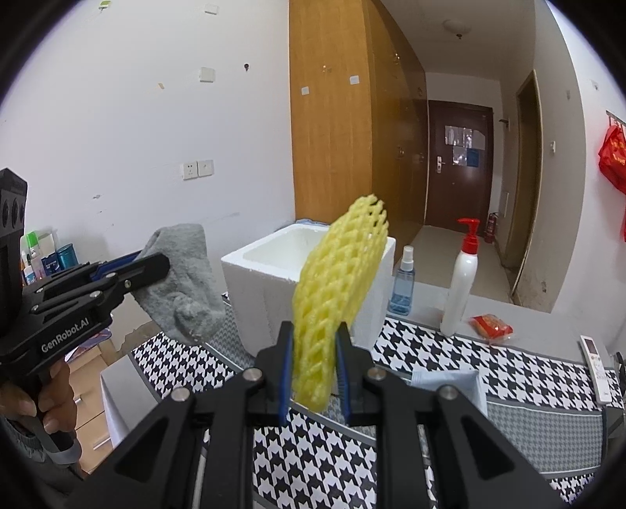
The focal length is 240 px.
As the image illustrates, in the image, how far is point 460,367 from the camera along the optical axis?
0.29 metres

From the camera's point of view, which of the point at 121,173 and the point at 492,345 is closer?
the point at 492,345

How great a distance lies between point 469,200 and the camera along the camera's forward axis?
2996mm

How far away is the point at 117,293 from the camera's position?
11.0 cm

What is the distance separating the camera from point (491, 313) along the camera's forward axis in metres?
0.39

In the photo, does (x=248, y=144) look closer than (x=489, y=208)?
Yes

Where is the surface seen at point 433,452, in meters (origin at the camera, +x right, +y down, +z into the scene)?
(0.039, 0.060, 0.052)

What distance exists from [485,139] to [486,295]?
8.078 feet

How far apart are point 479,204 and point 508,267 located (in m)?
1.30

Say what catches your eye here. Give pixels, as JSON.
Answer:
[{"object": "yellow foam net", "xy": [337, 298]}]

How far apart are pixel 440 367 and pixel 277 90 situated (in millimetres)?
1687

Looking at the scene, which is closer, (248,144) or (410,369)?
(410,369)

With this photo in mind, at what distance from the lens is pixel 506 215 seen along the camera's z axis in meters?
2.27

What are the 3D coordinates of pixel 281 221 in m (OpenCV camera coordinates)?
(-0.223, -0.314, 1.650)

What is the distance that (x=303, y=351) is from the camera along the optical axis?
10.7 centimetres

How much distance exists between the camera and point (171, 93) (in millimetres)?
748

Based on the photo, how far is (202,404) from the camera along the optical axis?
6.5 centimetres

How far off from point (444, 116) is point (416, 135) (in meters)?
1.22
